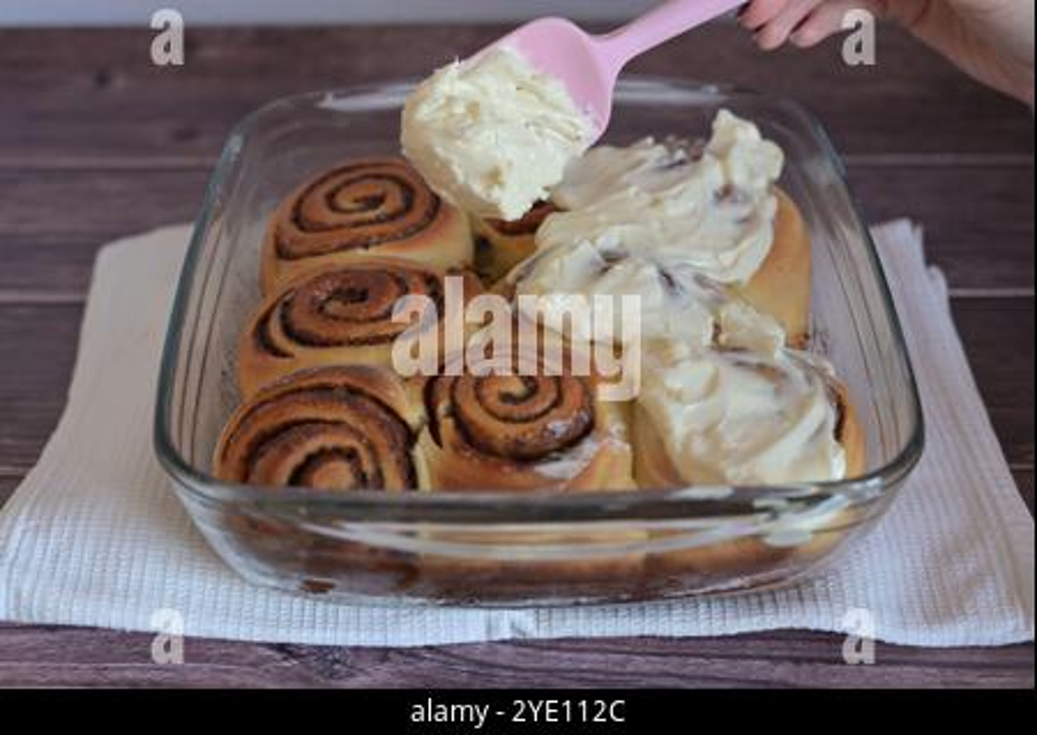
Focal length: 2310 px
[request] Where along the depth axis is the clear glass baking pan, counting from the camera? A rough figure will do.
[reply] Depth: 29 inches.
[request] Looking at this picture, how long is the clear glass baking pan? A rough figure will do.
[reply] I'd say 10 inches.
